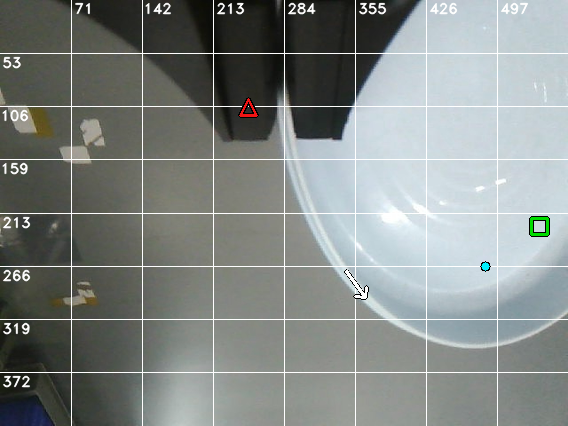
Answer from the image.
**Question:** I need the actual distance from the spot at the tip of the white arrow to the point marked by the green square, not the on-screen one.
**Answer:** approximately 8.0 cm

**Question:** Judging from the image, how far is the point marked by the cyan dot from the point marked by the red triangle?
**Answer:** approximately 11.0 cm

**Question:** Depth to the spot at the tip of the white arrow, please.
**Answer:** approximately 13.7 cm

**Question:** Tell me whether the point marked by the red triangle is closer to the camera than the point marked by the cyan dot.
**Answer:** yes

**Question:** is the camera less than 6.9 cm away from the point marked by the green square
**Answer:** no

